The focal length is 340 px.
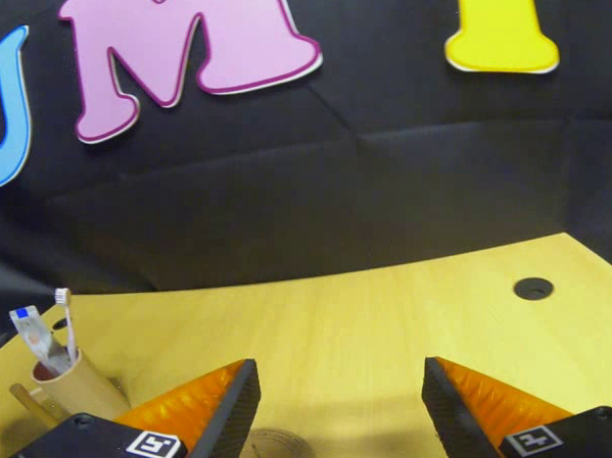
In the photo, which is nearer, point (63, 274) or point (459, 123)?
point (459, 123)

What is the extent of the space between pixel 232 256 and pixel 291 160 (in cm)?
20.6

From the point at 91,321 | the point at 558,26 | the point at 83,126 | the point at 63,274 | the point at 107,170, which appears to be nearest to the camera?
the point at 558,26

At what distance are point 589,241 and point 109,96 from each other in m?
0.807

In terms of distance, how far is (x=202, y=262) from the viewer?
531 millimetres

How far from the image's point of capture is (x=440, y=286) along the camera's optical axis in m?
0.411

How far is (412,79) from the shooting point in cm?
34.7

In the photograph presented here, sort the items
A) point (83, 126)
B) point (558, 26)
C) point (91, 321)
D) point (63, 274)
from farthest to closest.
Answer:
1. point (63, 274)
2. point (91, 321)
3. point (83, 126)
4. point (558, 26)

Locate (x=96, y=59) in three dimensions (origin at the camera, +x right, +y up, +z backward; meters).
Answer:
(-0.306, 0.270, -0.339)

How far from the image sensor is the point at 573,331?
0.811ft

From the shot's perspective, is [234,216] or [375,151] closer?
[375,151]

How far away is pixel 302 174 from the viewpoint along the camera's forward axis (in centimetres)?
42.9

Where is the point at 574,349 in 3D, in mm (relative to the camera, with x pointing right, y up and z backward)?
(264, -140, -224)

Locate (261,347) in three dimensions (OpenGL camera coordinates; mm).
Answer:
(-56, -163, -374)

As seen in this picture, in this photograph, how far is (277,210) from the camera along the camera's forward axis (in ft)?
1.516

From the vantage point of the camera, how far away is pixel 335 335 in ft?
1.216

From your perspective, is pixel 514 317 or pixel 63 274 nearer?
pixel 514 317

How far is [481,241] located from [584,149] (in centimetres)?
24.2

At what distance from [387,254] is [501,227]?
185mm

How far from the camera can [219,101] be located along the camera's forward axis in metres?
0.377

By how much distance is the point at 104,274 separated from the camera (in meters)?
0.577

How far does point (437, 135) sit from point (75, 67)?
1.767 ft

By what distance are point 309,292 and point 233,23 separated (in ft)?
1.409
